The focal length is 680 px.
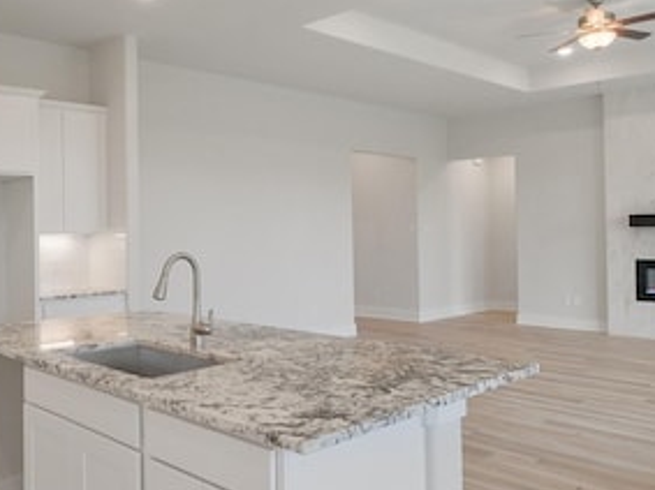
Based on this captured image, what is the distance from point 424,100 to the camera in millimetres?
8429

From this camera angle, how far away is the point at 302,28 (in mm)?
5262

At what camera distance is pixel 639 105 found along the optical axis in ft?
26.5

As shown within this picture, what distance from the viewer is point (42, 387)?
2.49 meters

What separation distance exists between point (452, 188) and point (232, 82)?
4.27 metres

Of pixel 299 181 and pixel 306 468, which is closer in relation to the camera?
pixel 306 468

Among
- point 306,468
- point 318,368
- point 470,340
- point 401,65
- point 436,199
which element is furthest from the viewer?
point 436,199

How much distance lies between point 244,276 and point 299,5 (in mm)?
3086

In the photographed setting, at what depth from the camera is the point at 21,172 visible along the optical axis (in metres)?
4.66

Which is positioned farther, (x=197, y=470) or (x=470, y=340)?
(x=470, y=340)

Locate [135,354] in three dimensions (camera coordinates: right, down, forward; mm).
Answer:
(-826, 466, 2847)

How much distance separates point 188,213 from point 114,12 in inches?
88.5

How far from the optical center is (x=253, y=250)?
7.11 metres

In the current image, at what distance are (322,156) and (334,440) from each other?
652cm

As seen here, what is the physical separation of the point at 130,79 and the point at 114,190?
89 cm

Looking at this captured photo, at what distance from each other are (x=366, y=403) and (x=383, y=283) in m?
8.08

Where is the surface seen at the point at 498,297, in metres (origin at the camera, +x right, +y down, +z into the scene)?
(2.62, 0.80, 11.04)

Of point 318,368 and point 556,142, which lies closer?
point 318,368

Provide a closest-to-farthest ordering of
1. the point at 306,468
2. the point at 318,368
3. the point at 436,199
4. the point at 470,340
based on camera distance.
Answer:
the point at 306,468, the point at 318,368, the point at 470,340, the point at 436,199

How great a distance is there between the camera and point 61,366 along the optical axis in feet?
7.47

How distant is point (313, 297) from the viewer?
780cm

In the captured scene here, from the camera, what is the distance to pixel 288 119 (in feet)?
24.6

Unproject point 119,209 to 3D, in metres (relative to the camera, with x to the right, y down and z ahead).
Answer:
(-1.65, -0.29, 5.22)
